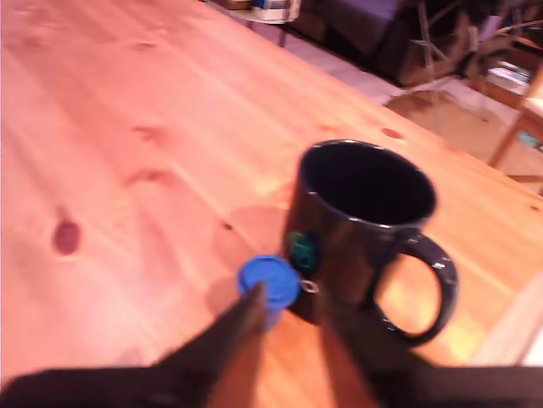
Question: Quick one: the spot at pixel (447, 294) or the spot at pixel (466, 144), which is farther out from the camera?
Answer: spot at pixel (466, 144)

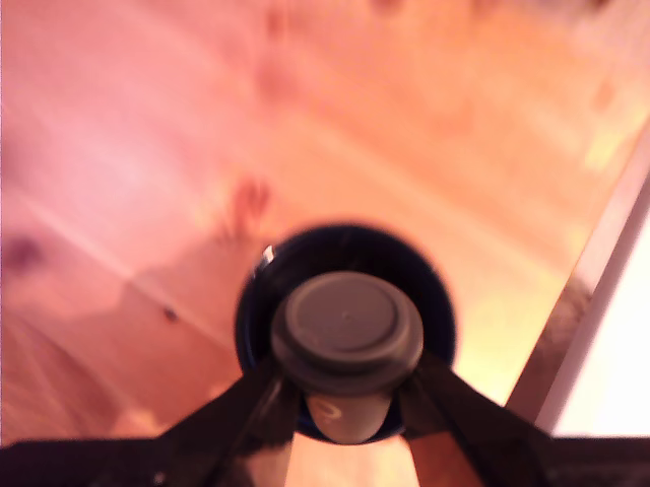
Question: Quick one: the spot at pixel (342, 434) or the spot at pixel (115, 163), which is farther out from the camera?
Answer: spot at pixel (115, 163)

